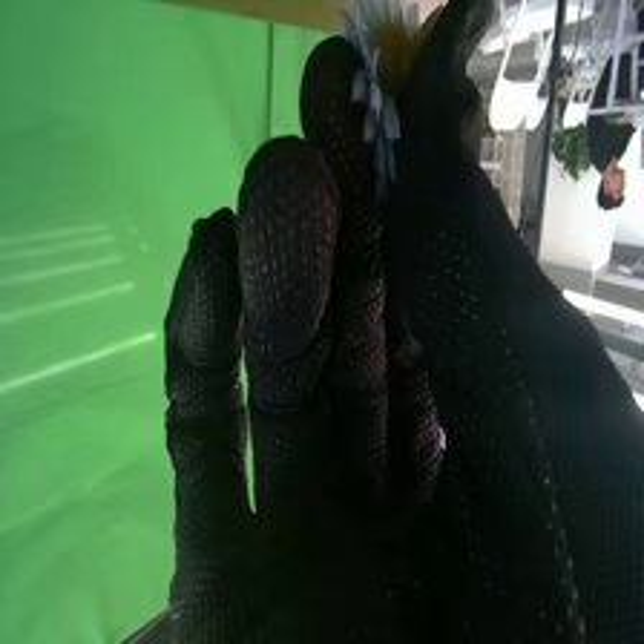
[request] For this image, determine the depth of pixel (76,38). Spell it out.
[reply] Eight hundred one millimetres
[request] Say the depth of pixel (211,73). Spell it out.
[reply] Nine hundred eighty-one millimetres
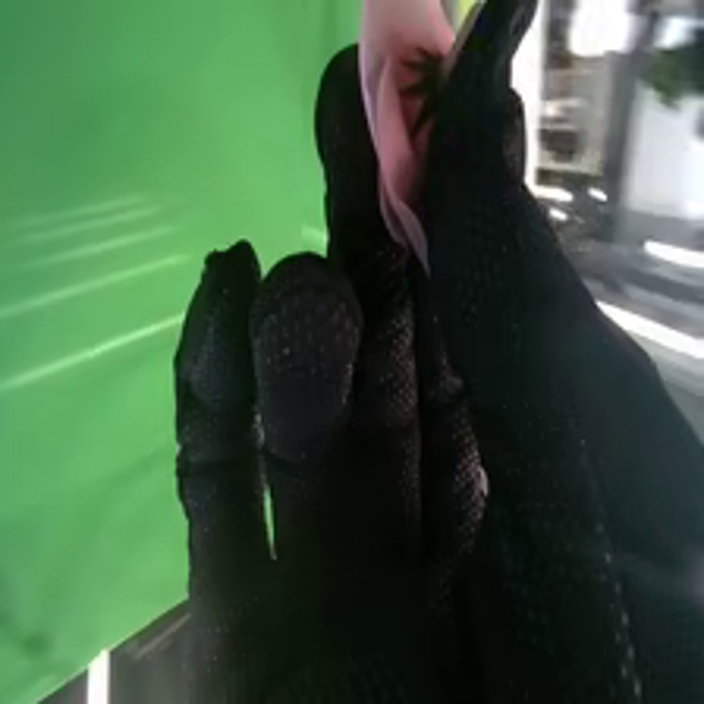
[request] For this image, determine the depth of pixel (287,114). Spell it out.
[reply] One thousand one hundred seven millimetres
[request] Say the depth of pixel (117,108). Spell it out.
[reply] Nine hundred seven millimetres
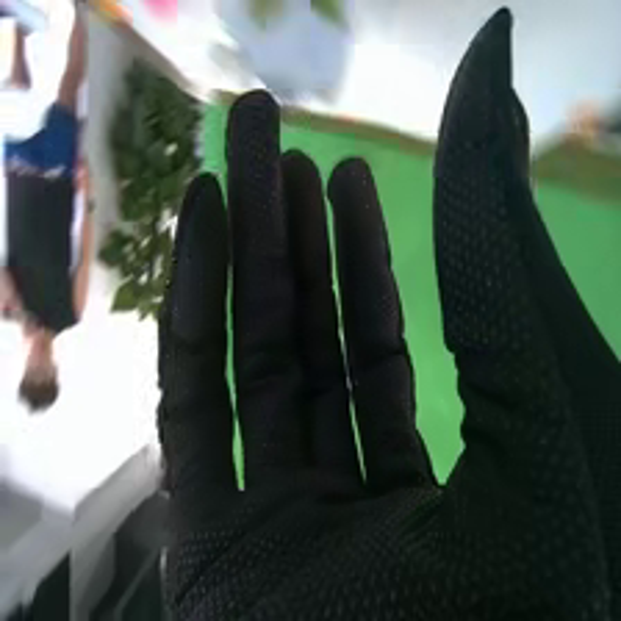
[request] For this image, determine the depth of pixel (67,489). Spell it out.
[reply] Two thousand six hundred twenty-three millimetres
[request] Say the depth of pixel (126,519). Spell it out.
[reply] Three thousand one hundred sixty-two millimetres
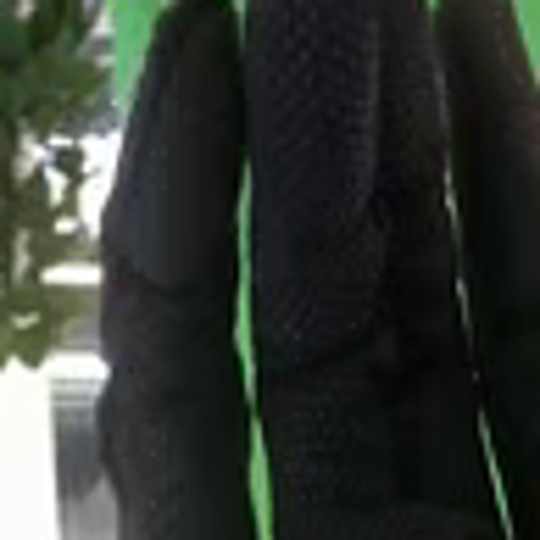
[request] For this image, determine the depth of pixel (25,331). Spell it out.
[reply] Three thousand ninety-five millimetres
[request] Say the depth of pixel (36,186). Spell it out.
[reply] Three thousand fifty-five millimetres
